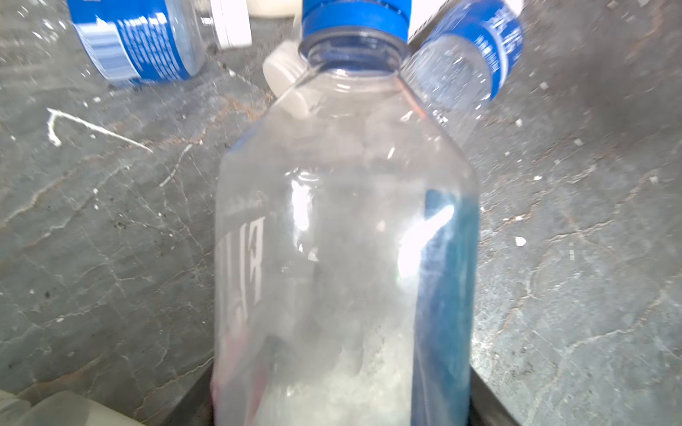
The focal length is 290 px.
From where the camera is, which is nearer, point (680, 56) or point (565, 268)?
point (565, 268)

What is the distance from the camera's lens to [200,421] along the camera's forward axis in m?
0.065

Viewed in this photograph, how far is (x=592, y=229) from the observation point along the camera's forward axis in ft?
0.797

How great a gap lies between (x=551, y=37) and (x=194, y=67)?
0.326m

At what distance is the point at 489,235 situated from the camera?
0.225 metres

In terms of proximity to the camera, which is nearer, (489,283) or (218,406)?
(218,406)

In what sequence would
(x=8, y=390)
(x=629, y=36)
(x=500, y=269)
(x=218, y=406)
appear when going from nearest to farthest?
(x=218, y=406)
(x=8, y=390)
(x=500, y=269)
(x=629, y=36)

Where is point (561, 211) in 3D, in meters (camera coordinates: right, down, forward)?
(0.181, -0.002, 0.240)

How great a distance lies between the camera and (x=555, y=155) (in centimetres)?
25.0

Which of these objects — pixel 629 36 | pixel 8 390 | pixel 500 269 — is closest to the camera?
pixel 8 390

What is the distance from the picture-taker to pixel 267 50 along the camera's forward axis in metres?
0.218

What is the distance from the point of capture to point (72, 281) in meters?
0.172

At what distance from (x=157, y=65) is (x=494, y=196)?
24.9 centimetres

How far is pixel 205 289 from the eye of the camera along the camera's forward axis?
0.184 meters

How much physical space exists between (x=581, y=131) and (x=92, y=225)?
387 millimetres

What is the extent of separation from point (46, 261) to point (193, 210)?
83 mm

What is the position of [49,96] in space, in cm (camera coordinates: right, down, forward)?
(-19.3, -7.2, 18.5)

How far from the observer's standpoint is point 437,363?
0.223ft

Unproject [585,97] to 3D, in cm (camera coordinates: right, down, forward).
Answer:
(23.2, -10.3, 26.9)

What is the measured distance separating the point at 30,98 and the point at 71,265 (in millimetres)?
108

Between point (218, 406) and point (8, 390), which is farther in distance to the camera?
point (8, 390)

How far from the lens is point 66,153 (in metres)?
0.181

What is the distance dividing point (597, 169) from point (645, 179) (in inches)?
2.00
